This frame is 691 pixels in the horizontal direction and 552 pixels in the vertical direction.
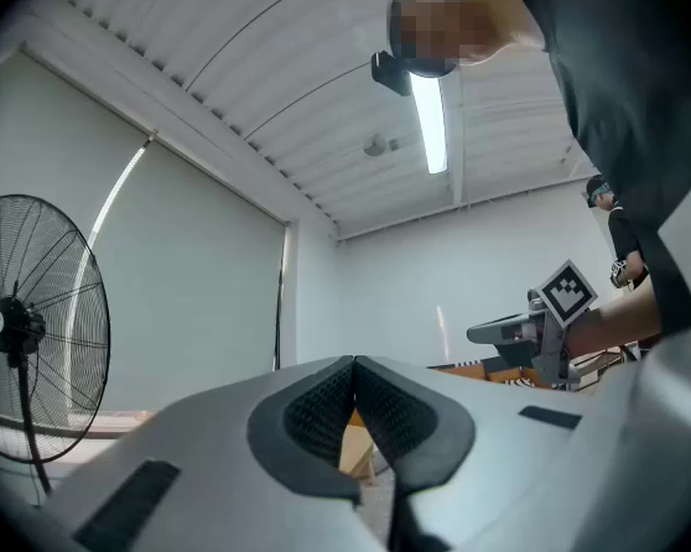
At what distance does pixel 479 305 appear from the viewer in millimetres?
1946

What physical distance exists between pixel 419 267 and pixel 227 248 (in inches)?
87.80

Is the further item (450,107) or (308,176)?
(308,176)

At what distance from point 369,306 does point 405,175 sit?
1.769 meters

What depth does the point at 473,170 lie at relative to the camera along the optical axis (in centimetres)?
181.9

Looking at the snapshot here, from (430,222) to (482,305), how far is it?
132.4cm

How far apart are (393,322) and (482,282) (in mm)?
1238

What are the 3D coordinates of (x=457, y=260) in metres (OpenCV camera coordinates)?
(1.451, -0.192, 2.194)

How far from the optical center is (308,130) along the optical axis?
1454 millimetres

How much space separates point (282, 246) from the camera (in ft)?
6.989

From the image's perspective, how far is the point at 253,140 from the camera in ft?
4.876

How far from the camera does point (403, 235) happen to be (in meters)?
2.614

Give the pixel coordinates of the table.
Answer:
[354,443]

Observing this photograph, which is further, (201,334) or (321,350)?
(321,350)

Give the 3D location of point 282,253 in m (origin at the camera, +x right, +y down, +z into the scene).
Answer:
(-0.732, -0.265, 2.117)

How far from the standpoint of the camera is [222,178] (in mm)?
1434

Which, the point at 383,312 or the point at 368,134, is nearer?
the point at 368,134

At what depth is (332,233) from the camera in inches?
109.50
